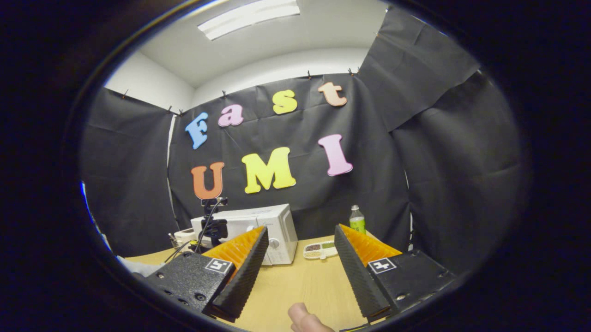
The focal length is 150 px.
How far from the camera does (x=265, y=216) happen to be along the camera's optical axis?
0.505m

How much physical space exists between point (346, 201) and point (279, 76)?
144.9 centimetres

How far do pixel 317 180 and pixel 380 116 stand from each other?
2.291 feet

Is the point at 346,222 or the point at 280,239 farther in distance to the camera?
the point at 346,222

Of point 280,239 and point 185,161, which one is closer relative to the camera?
point 280,239

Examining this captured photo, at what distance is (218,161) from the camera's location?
966mm

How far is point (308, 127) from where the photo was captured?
97.0 cm

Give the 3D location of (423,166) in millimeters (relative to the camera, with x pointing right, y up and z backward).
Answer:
(689, 18, -584)

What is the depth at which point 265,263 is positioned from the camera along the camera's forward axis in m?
0.490

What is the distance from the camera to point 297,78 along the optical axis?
41.76 inches

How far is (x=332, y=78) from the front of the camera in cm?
103.8

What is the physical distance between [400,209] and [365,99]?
0.948 m

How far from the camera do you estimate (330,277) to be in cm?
36.1

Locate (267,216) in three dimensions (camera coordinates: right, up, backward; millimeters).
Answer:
(-108, -194, -514)

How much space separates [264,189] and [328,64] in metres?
1.551

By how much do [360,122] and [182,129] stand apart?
1.485 meters

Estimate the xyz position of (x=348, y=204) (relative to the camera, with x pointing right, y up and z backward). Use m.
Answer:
(0.316, -0.239, -0.846)

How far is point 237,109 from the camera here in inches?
40.96

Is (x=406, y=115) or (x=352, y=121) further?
(x=352, y=121)

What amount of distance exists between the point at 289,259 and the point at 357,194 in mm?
588

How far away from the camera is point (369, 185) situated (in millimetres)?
851
